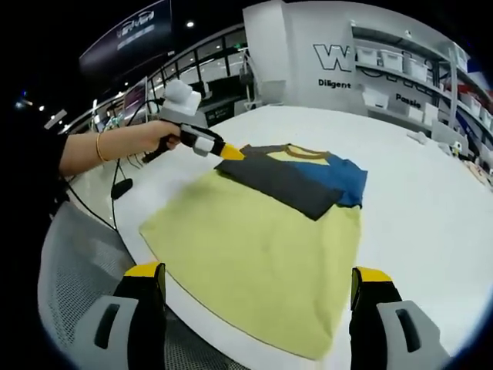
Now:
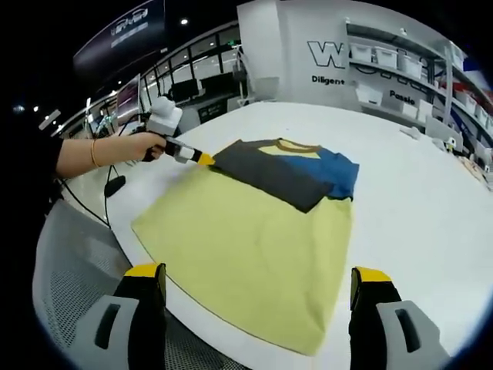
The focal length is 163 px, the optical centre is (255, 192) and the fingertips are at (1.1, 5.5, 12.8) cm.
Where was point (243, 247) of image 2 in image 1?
[253, 253]
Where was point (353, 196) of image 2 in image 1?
[362, 204]
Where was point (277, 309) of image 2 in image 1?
[285, 315]
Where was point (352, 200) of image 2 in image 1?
[361, 208]
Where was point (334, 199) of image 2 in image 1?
[344, 206]
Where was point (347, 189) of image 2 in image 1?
[356, 196]
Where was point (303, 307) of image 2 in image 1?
[311, 314]
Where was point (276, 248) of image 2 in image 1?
[286, 255]
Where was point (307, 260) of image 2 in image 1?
[316, 268]
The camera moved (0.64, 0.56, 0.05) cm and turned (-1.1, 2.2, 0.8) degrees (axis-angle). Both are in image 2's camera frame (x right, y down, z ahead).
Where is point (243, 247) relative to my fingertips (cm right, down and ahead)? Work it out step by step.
Match in image 1: (253, 253)
Lens distortion: small
With the camera's turn undone = (253, 253) rotated by (1.1, -2.2, -0.8) degrees = (248, 250)
Parallax in x = 248 - 243 = 5 px, too small to triangulate
Depth ≈ 21.5 cm
Right of the camera ≈ -1.6 cm
Down from the camera ≈ 7.5 cm
Offset = (right, down, depth) - fingertips = (-1.6, 7.5, 21.5) - (1.1, 5.5, 12.8) = (-2.7, 2.0, 8.7) cm
Between the fingers? no
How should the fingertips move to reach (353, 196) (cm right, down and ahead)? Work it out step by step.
Match in image 1: (362, 204)
Lens distortion: too large to triangulate
Depth ≈ 26.2 cm
Right of the camera ≈ 18.1 cm
Down from the camera ≈ 0.8 cm
Offset = (right, down, depth) - fingertips = (18.1, 0.8, 26.2) - (1.1, 5.5, 12.8) = (17.0, -4.7, 13.4) cm
Between the fingers? no
